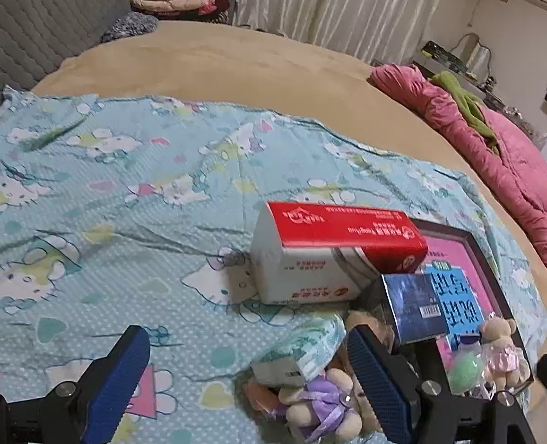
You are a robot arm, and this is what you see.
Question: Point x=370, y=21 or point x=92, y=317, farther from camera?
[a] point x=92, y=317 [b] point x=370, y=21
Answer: b

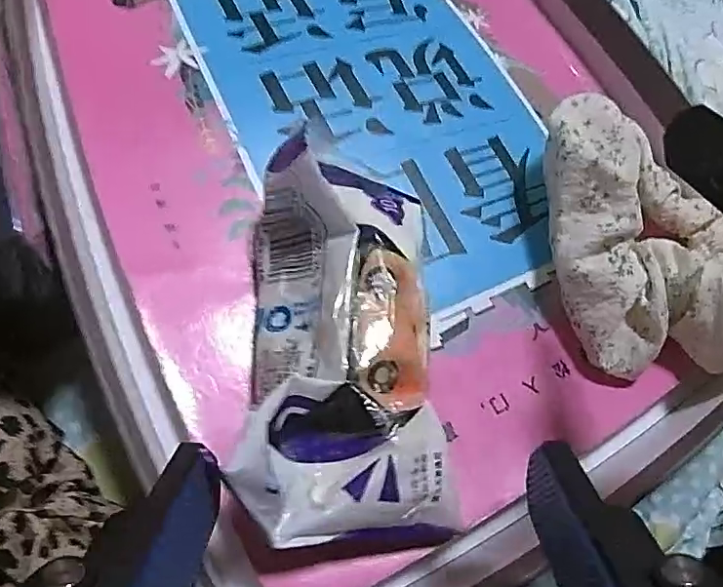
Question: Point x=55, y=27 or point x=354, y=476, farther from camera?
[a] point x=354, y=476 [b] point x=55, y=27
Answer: b

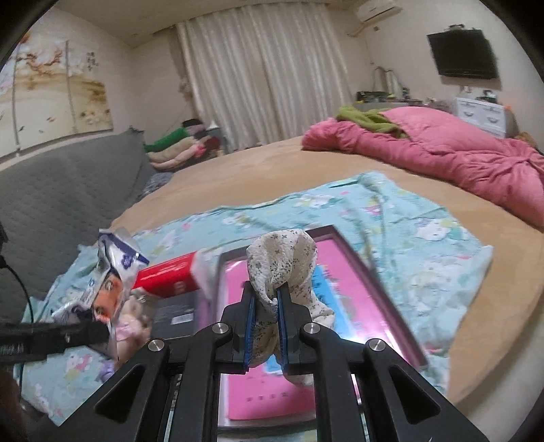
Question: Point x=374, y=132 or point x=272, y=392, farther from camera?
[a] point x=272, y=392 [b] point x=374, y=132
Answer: b

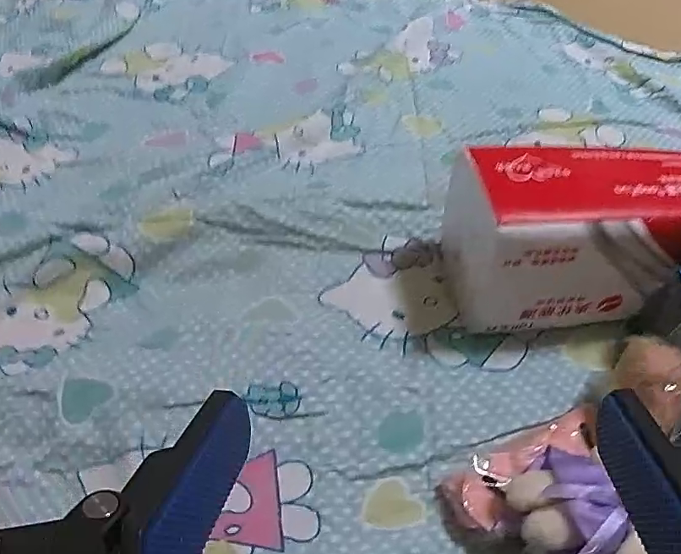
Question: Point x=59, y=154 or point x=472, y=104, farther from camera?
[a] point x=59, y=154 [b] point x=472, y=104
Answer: b

